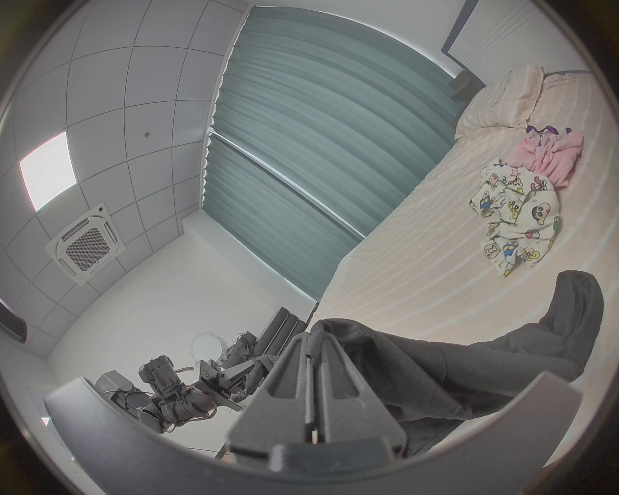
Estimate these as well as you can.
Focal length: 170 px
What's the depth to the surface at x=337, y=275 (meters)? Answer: Its depth is about 1.52 metres.
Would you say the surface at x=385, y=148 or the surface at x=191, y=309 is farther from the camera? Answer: The surface at x=191, y=309 sits farther back.
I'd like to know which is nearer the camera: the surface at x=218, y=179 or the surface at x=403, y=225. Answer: The surface at x=403, y=225, by the look of it.
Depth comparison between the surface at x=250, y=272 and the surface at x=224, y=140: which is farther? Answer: My answer is the surface at x=250, y=272.
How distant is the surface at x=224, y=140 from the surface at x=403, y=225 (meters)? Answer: My estimate is 2.37 metres.
